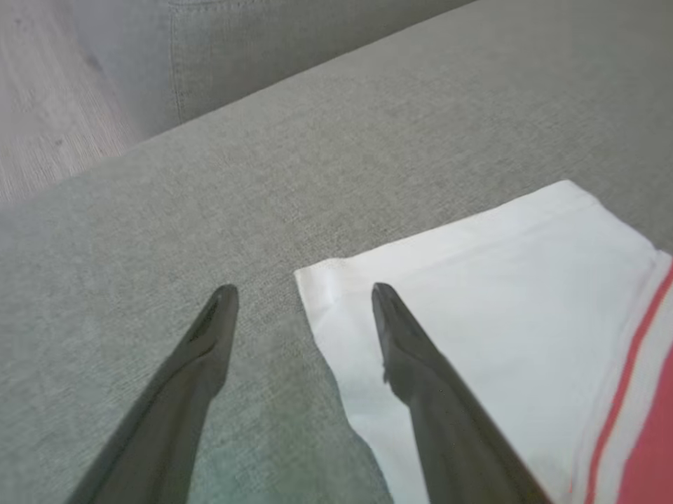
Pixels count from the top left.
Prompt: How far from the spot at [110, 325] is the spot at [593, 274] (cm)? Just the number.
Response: 21.0

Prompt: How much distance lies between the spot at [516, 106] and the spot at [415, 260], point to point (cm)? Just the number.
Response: 11.9

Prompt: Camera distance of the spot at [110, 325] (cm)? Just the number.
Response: 12.9

